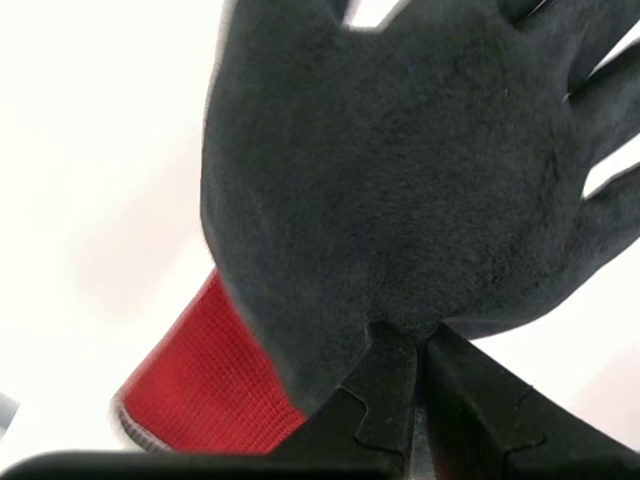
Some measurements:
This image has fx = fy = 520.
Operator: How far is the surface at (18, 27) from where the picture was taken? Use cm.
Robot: Around 33.4 cm.
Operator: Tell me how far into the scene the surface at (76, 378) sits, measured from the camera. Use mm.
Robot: 348 mm.
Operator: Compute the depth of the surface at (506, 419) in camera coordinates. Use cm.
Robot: I'd say 6.2 cm.
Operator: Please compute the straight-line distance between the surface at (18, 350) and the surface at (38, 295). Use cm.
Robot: Just about 4.0 cm.
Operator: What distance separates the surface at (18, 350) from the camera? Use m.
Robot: The surface at (18, 350) sits about 0.350 m away.
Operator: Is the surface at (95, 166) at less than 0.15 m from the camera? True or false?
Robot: false
